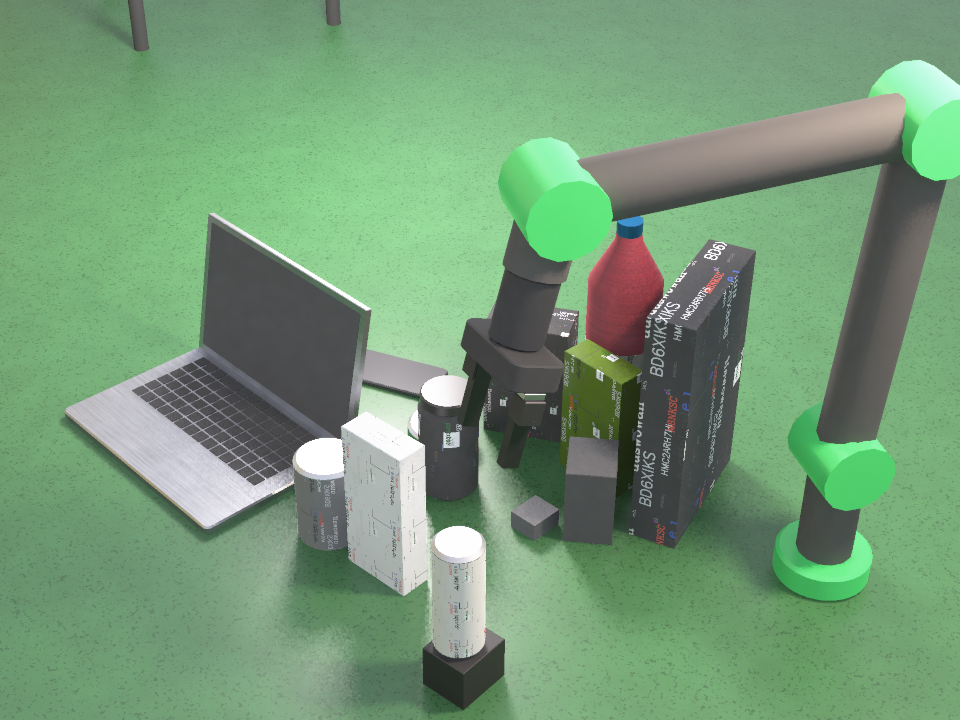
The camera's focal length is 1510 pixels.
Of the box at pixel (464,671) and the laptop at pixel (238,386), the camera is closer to the box.
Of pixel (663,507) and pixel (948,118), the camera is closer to pixel (948,118).
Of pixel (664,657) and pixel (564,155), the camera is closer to pixel (564,155).
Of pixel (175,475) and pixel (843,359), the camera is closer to pixel (843,359).
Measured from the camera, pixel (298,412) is 1.9m away.
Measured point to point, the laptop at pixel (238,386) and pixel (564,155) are 0.7m apart.
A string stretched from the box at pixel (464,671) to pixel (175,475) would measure 0.5m.
